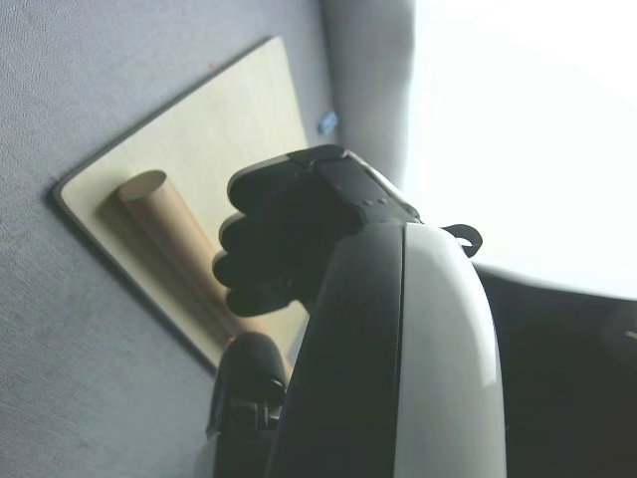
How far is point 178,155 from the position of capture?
184 mm

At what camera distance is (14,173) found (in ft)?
0.390

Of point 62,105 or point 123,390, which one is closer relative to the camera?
point 62,105

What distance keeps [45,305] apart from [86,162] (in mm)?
63

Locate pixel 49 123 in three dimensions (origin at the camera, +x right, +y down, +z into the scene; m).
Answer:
(-0.115, -0.051, 0.126)

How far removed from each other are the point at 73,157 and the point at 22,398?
0.105 meters

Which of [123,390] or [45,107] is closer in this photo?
[45,107]

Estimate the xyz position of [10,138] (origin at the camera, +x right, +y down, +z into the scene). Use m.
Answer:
(-0.120, -0.042, 0.116)

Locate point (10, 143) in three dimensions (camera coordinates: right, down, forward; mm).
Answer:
(-121, -40, 116)

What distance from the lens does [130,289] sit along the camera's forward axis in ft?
0.566

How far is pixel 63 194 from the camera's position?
0.135 metres

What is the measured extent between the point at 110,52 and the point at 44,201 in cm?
7.1

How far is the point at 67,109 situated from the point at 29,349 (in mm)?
101

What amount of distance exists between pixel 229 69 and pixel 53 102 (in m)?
0.106

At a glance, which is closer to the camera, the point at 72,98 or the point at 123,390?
the point at 72,98

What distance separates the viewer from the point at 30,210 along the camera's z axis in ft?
0.413

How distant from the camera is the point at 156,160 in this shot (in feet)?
0.563

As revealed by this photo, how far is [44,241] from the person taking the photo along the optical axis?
133mm

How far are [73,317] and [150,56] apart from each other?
12.9 cm

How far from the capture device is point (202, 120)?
7.66 inches

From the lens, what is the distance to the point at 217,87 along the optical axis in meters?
0.200
